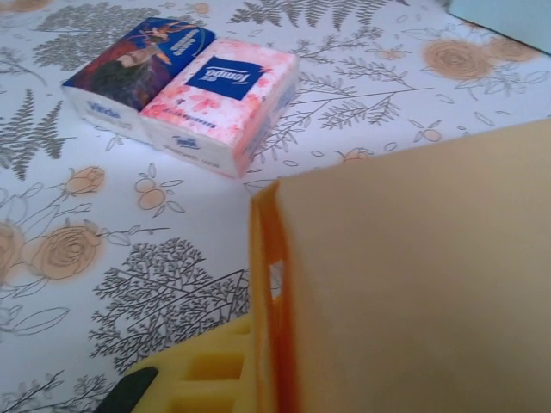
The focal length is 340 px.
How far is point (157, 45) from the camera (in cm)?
18.5
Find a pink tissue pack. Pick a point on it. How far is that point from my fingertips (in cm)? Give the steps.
Where the fingertips would meet: at (284, 329), depth ~ 9.4 cm
Pink tissue pack: at (211, 116), depth ~ 15.3 cm
Ahead = object depth - fingertip depth = 15.3 - 9.4 = 5.9 cm
Right of the fingertips ~ -3.2 cm
Down from the fingertips ~ -7.6 cm
Straight-line distance = sqrt(ahead**2 + right**2 + down**2) = sqrt(5.9**2 + (-3.2)**2 + (-7.6)**2) = 10.1 cm
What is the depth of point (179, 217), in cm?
15.7
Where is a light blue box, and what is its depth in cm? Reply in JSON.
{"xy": [523, 21], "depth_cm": 22.1}
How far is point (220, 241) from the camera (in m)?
0.15
